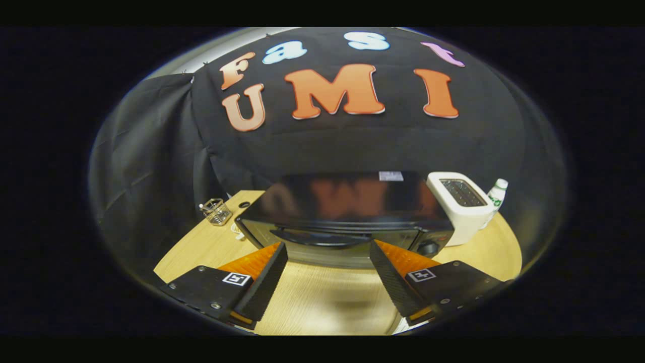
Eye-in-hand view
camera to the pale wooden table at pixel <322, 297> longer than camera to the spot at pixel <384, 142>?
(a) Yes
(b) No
b
